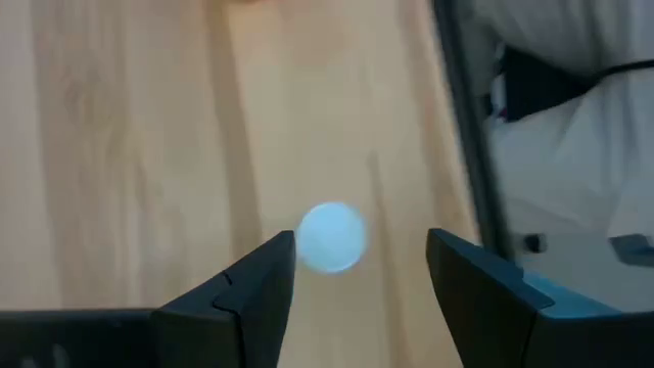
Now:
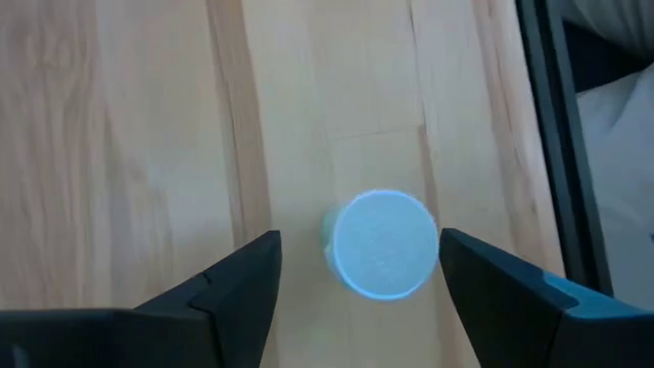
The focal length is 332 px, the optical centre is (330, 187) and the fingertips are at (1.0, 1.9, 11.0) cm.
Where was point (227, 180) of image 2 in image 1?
[226, 198]
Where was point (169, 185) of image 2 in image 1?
[181, 200]
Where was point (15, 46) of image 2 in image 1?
[70, 106]
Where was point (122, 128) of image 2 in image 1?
[147, 161]
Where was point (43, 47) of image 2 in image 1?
[90, 106]
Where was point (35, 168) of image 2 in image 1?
[84, 193]
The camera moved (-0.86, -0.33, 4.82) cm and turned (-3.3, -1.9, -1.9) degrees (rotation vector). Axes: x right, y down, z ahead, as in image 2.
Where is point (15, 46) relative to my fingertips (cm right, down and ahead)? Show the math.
Same point in image 1: (70, 106)
Lens distortion: small
Corrected for the turn = (70, 106) rotated by (3.3, 1.9, 1.9) degrees = (86, 79)
Shift in x = 86 − 15 = 71 px
Pixels from centre = 86 − 330 = -244 px
Depth = (focal length × move right − pixels from centre × move ahead) / shift = (332 × (-0.86) − (-244) × 4.82) / 71 = (-285.52 − (-1176.08)) / 71 = 890.56 / 71 = 12.5 cm
Right of the camera ≈ -12.0 cm
Down from the camera ≈ -5.4 cm
From the fingertips = (right, down, depth) − fingertips = (-12.0, -5.4, 12.5) − (1.0, 1.9, 11.0) = (-13.0, -7.3, 1.5) cm
Between the fingers? no
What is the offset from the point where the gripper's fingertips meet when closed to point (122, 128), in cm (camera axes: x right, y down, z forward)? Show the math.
Same point in image 1: (147, 161)
Lens distortion: small
Corrected for the turn = (147, 161) rotated by (3.3, 1.9, 1.9) degrees = (161, 136)
Shift in x = 161 − 122 = 39 px
Pixels from centre = 161 − 330 = -169 px
Depth = (focal length × move right − pixels from centre × move ahead) / shift = (332 × (-0.86) − (-169) × 4.82) / 39 = (-285.52 − (-814.58)) / 39 = 529.06 / 39 = 13.6 cm
Right of the camera = (x − centre x) × depth / focal length = (122 − 330) × 13.6 / 332 = -8.5 cm
Down from the camera = (y − centre y) × depth / focal length = (128 − 187) × 13.6 / 332 = -2.4 cm
From the fingertips = (right, down, depth) − fingertips = (-8.5, -2.4, 13.6) − (1.0, 1.9, 11.0) = (-9.5, -4.3, 2.6) cm
Between the fingers? no
